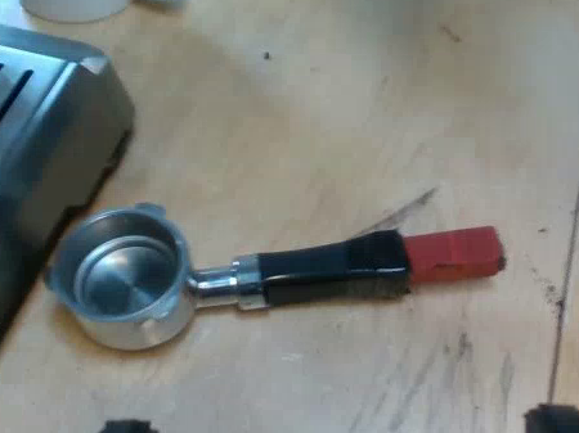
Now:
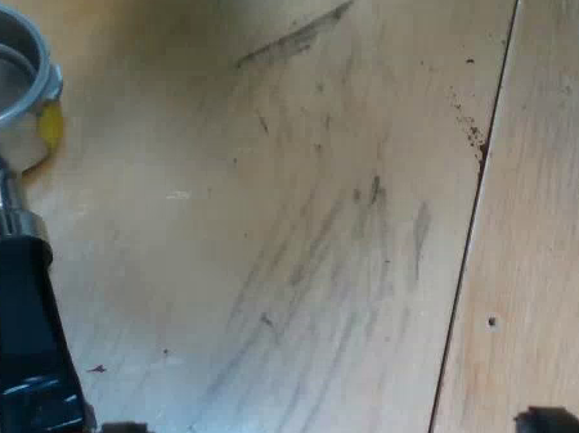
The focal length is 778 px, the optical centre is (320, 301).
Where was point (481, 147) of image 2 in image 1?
[558, 303]
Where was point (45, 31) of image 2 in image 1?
[187, 232]
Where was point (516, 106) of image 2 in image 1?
out of view
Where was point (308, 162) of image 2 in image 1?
[402, 324]
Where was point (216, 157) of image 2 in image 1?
[323, 323]
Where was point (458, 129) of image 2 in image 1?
[536, 289]
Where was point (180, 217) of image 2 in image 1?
[294, 375]
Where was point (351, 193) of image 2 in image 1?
[441, 348]
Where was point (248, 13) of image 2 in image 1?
[348, 206]
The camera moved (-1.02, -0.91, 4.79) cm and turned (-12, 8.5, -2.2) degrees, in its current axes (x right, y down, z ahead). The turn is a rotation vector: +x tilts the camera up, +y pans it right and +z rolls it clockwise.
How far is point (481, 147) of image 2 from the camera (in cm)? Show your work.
Match in image 1: (558, 303)
Lens distortion: small
Without the rotation = (558, 303) rotated by (12, -8.5, 2.2) degrees = (442, 147)
Parallax in x = 442 - 481 = -39 px
Pixels from centre = 442 - 320 = 122 px
Depth = (focal length * move right - pixels from centre * move ahead) / parallax = (778 * (-1.02) - 122 * 4.79) / (-39) = (-793.56 - 584.38) / (-39) = -1377.94 / (-39) = 35.3 cm
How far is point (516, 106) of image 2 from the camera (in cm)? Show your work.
Match in image 1: out of view, so can't triangulate
Depth ≈ 36.3 cm
